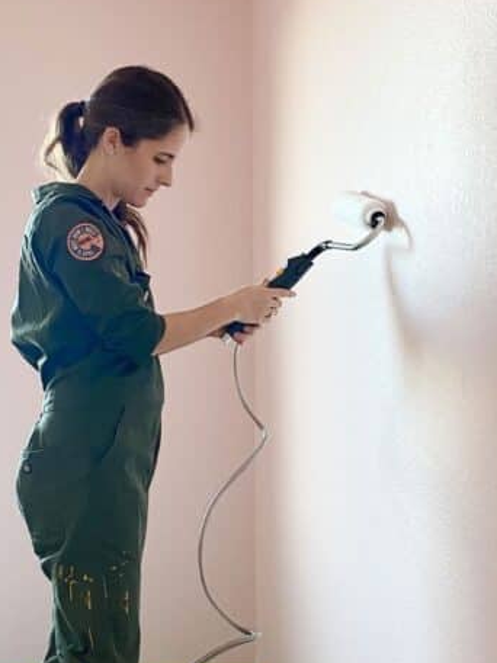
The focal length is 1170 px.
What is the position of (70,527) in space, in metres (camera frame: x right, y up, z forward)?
(-0.29, -0.31, 1.84)

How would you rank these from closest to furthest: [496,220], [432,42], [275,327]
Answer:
[496,220], [432,42], [275,327]

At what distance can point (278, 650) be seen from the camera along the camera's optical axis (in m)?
3.12

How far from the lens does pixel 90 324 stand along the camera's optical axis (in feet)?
6.14

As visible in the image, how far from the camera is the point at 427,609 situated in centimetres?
190

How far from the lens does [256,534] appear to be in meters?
3.49

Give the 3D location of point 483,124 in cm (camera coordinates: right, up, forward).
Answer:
(33, 29, 170)

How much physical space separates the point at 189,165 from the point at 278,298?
1655 mm

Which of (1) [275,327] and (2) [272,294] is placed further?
(1) [275,327]

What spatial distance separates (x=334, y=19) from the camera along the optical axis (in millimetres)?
2566

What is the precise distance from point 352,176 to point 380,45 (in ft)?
0.92

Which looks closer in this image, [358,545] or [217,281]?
[358,545]

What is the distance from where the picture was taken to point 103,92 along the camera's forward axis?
6.47 ft

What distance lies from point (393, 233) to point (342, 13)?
642 millimetres

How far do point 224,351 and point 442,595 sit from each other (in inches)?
69.7

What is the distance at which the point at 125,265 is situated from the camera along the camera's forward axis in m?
1.91

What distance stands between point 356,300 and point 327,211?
1.14 ft

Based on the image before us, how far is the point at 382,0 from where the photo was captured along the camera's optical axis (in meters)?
2.20

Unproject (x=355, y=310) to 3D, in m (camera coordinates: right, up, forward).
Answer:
(0.21, 0.04, 2.35)

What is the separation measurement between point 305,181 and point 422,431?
3.43ft

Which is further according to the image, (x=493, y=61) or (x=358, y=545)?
(x=358, y=545)

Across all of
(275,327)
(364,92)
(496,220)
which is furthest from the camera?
(275,327)

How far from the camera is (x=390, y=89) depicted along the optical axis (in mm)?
2141
